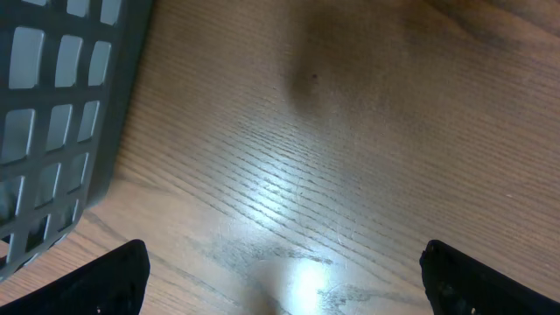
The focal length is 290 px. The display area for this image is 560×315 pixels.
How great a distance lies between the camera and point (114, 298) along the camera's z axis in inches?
3.30

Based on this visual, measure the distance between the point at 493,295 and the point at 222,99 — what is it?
0.189 m

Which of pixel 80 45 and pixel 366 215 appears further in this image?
pixel 366 215

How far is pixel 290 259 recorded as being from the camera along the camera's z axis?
0.231 m

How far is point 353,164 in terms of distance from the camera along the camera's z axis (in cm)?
20.5

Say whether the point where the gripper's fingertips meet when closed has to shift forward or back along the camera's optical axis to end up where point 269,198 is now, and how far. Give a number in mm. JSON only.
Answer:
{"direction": "forward", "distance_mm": 127}

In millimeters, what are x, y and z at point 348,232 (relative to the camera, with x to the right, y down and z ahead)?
(51, 57, 217)

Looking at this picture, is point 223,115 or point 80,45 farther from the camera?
point 223,115

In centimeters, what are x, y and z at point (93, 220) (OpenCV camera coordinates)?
(-17.2, 5.6, 25.7)

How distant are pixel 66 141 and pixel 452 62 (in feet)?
0.779

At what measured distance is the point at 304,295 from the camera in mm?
236

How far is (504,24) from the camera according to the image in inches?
6.71

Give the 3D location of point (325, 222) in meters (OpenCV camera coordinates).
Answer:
(0.033, 0.050, 0.219)

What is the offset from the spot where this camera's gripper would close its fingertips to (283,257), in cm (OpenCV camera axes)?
(0.2, 4.8, 13.7)

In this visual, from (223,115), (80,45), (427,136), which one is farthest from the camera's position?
(223,115)

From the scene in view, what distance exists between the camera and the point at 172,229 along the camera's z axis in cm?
24.4

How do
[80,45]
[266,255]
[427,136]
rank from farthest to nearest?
[266,255]
[427,136]
[80,45]

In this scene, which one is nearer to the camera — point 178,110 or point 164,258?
point 178,110

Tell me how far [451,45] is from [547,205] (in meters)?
0.126

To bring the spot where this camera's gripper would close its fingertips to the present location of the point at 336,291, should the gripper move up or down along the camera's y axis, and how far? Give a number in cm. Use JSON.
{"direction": "down", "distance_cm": 7.5}

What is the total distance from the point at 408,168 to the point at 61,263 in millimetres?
329

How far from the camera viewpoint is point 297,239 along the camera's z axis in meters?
0.226

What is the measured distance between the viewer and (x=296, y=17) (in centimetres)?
18.9

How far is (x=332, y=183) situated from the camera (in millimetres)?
211

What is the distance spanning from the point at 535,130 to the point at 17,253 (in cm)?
32.0

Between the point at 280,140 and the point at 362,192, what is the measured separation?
0.072 meters

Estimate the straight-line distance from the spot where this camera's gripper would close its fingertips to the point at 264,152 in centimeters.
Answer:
12.6
